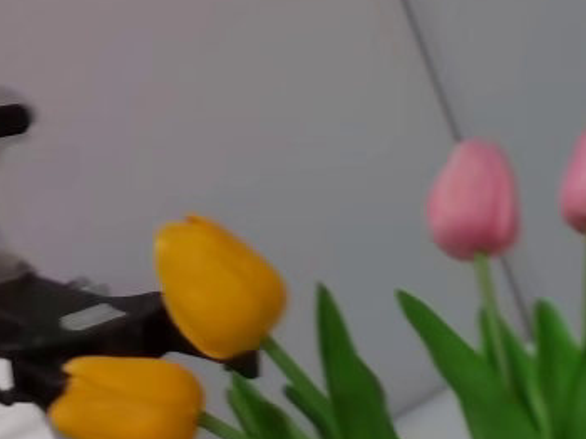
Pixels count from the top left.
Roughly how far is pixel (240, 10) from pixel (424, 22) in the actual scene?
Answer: ~6.1 in
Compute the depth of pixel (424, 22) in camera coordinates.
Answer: ~33.8 in
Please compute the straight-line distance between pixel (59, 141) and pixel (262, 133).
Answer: ~6.2 in
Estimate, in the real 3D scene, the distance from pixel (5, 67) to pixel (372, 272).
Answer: ~13.3 in
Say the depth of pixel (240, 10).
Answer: ~32.2 in
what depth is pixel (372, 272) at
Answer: ~35.0 in
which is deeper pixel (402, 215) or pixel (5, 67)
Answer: Pixel (402, 215)
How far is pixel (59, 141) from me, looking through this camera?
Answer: ~31.2 in
